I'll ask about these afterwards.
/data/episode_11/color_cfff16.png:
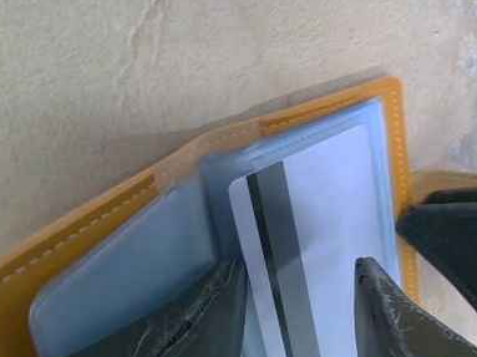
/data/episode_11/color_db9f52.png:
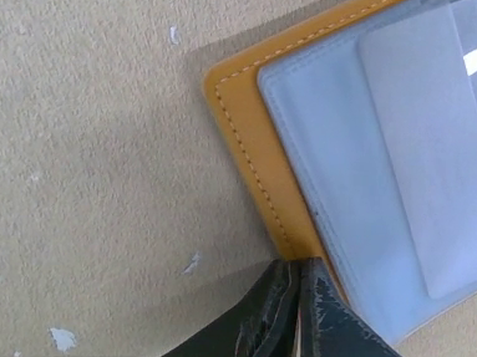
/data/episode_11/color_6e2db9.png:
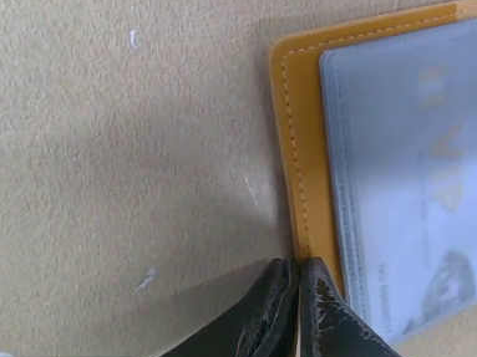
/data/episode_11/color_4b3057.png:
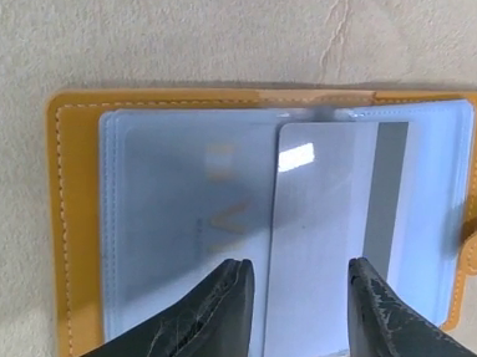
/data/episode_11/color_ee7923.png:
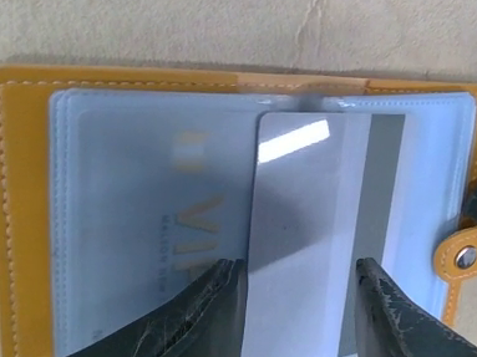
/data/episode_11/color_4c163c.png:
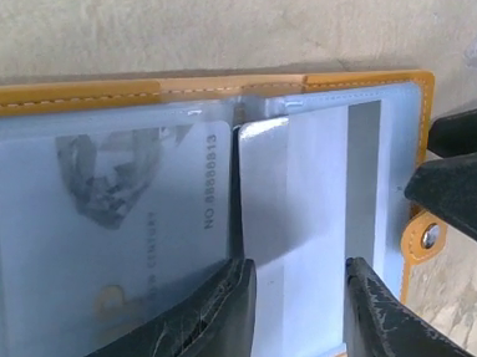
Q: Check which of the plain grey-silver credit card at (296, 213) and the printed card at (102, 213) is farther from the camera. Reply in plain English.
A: The plain grey-silver credit card is further away.
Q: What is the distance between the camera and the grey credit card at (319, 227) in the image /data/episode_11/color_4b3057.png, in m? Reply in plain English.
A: 0.180 m from the camera.
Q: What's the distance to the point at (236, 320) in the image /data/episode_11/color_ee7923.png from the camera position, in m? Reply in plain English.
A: The camera is 0.130 m from the point at (236, 320) in the image /data/episode_11/color_ee7923.png.
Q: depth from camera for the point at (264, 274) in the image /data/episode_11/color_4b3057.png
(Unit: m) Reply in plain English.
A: 0.178 m.
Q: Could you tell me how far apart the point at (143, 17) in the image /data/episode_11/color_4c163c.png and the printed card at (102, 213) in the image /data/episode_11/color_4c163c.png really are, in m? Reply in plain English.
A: Roughly 0.045 m.
